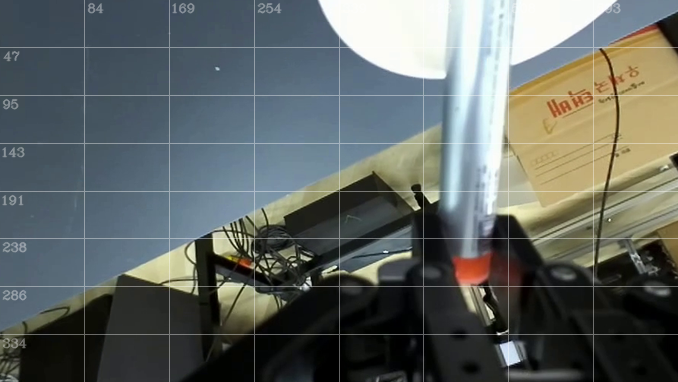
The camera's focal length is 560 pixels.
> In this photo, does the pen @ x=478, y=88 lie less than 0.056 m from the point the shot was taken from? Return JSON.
{"result": false}
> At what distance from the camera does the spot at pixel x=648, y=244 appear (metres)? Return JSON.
{"result_m": 2.748}
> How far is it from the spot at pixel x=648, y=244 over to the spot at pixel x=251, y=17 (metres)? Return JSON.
{"result_m": 2.983}
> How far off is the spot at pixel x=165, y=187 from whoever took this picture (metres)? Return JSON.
{"result_m": 0.360}
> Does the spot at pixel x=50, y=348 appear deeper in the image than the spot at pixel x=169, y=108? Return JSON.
{"result": true}
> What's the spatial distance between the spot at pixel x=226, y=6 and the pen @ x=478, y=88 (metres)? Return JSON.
{"result_m": 0.159}
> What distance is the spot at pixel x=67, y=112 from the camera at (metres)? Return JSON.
{"result_m": 0.291}
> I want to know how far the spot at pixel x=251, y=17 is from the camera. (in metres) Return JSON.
{"result_m": 0.264}
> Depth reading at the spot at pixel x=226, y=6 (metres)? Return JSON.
{"result_m": 0.255}
